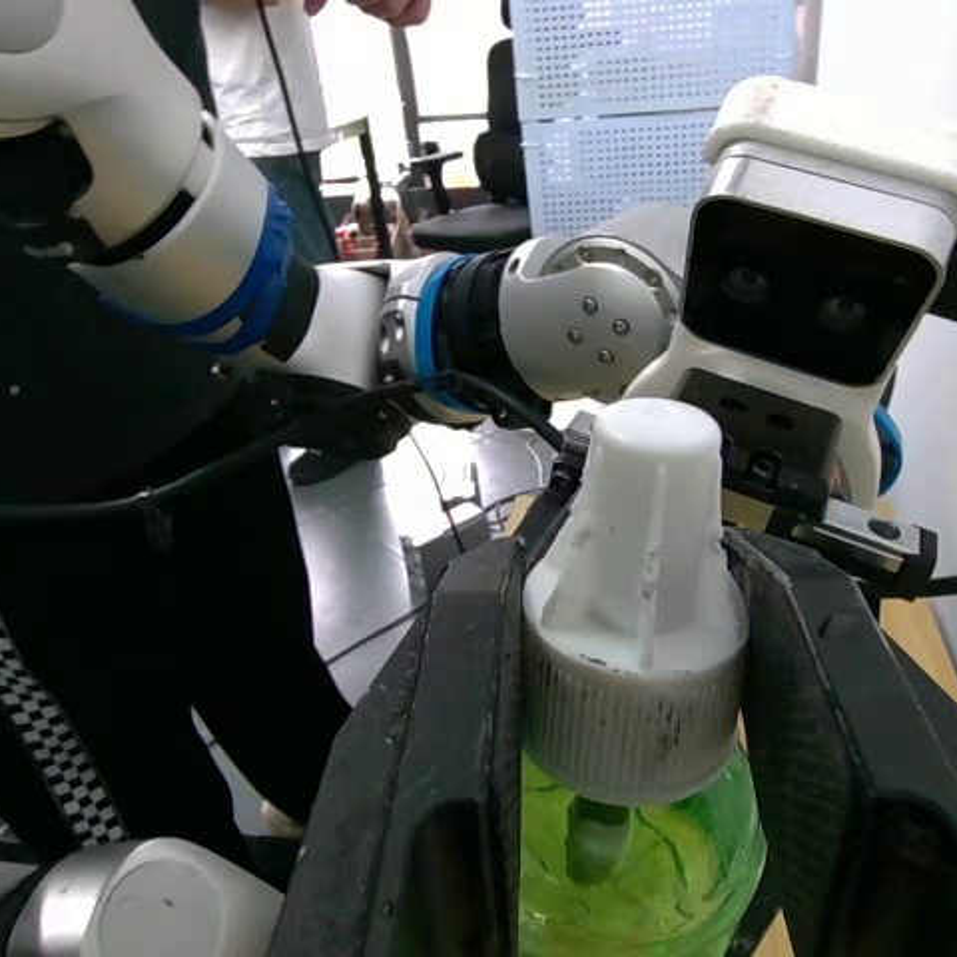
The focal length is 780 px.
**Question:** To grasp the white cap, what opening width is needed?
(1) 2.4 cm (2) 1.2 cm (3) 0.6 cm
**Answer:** 1

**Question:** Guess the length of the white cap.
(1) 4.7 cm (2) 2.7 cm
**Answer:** 1

